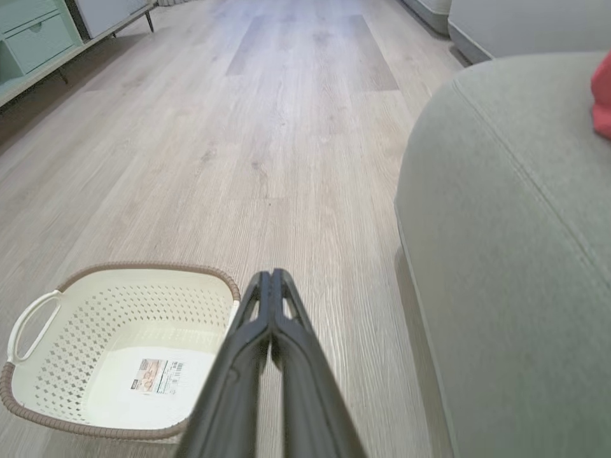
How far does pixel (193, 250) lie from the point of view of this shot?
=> roughly 0.717 m
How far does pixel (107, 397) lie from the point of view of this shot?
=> roughly 0.486 m
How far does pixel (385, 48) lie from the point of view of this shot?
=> roughly 1.615 m
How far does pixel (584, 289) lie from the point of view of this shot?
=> roughly 0.218 m
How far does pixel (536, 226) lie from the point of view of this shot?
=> roughly 0.262 m
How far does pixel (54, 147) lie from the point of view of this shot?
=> roughly 1.120 m
